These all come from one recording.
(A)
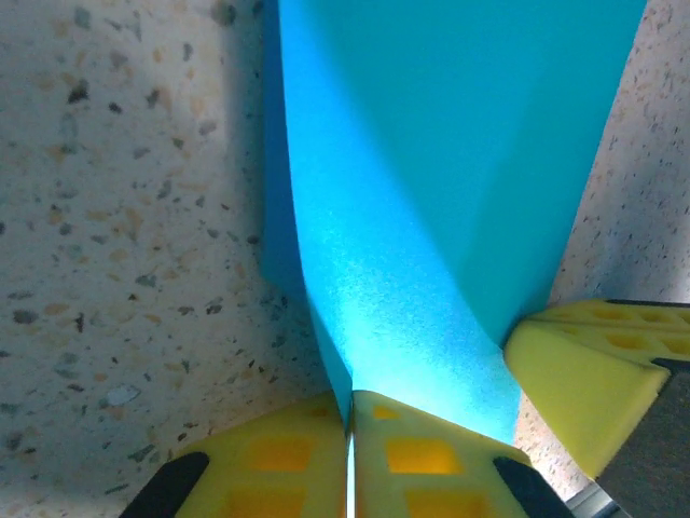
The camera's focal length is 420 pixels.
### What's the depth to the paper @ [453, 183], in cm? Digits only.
9.6

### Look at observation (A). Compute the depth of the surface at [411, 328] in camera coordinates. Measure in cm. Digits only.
10.5

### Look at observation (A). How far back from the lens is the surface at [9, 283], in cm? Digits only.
5.7

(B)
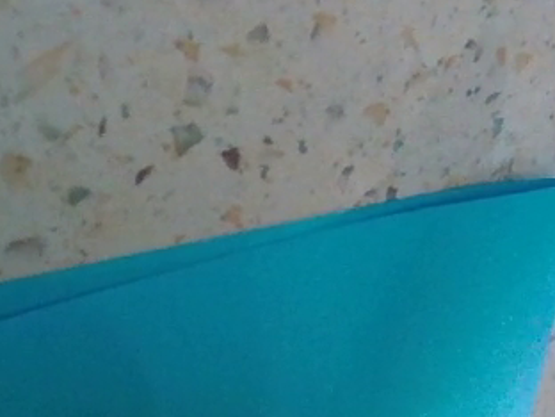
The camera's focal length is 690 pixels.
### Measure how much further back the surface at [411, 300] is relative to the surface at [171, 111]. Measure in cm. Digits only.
2.7

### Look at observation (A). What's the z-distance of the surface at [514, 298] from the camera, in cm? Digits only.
12.5

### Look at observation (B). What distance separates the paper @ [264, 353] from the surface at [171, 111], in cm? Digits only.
3.1

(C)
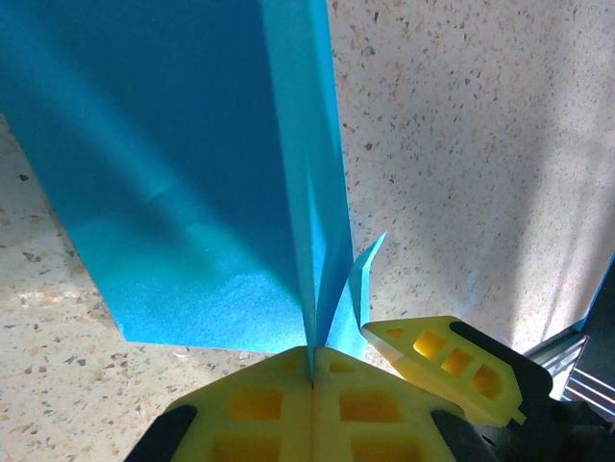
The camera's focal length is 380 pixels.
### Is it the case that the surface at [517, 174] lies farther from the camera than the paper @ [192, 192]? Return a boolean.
true

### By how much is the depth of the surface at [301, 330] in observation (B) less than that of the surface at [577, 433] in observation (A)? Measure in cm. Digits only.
2.8

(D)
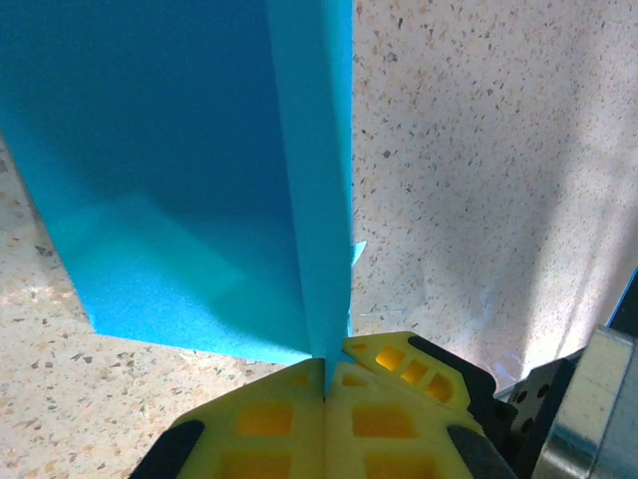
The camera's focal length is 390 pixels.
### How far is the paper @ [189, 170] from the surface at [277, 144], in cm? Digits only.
2.8

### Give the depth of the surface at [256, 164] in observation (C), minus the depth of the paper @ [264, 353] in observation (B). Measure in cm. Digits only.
4.4

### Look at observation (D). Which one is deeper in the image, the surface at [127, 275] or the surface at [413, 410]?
surface at [127, 275]

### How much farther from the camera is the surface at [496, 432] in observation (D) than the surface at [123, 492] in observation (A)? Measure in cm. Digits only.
6.7

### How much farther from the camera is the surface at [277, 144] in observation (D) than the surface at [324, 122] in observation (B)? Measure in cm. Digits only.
4.6

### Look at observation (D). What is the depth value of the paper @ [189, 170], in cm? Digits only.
10.8

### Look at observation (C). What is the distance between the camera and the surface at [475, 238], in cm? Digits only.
24.7

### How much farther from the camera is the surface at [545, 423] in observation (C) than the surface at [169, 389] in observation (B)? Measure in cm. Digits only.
5.3

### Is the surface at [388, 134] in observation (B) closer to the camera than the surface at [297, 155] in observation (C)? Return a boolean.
true

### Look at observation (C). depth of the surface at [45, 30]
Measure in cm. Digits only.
8.2

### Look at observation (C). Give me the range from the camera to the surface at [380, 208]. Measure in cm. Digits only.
17.7

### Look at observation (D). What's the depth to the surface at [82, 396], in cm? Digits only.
12.1

